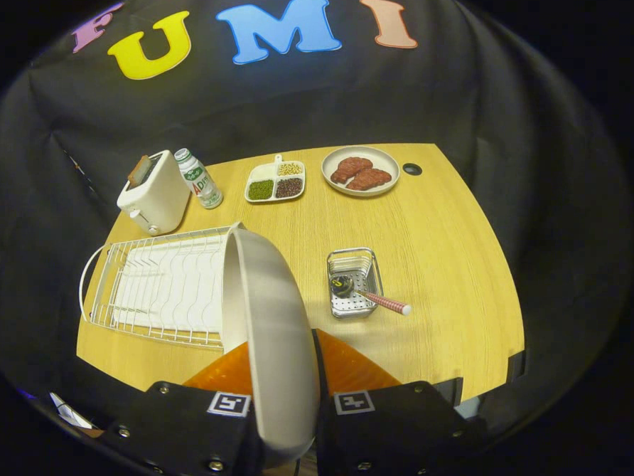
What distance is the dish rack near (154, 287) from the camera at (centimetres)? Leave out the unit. 43.2
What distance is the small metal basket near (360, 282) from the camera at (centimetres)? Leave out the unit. 39.0
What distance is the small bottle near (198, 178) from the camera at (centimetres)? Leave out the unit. 48.3
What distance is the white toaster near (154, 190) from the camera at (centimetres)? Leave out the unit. 44.0
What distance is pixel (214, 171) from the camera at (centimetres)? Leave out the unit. 69.5
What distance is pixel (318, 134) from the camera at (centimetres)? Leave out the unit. 77.0
